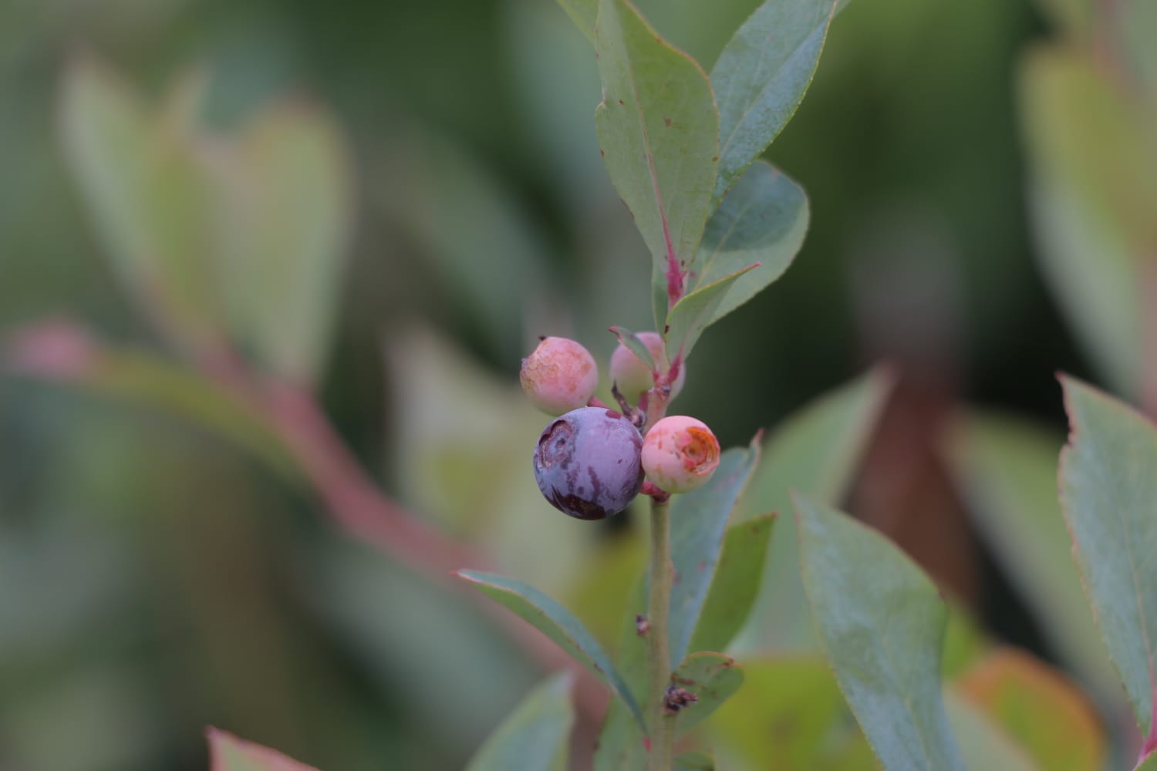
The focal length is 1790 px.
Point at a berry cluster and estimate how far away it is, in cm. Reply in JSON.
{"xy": [608, 436], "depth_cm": 17.8}
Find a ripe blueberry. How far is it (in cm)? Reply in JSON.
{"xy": [589, 462], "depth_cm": 17.8}
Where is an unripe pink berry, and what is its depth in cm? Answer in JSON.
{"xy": [680, 453], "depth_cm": 16.9}
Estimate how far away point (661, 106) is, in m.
0.170
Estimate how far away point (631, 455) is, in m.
0.177
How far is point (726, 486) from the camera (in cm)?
19.5
